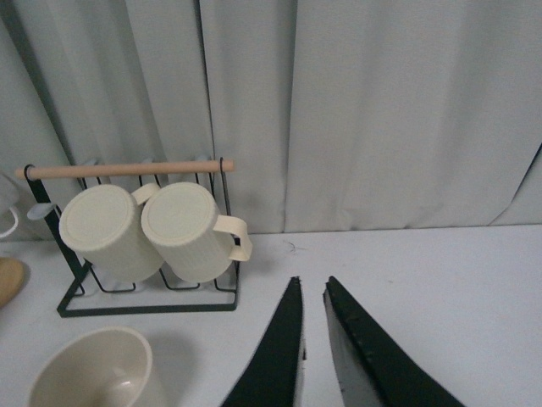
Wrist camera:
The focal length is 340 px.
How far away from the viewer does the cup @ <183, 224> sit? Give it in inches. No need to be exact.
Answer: 13 in
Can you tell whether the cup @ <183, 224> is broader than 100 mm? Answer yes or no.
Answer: no
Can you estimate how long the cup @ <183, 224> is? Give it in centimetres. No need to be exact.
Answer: 12 cm
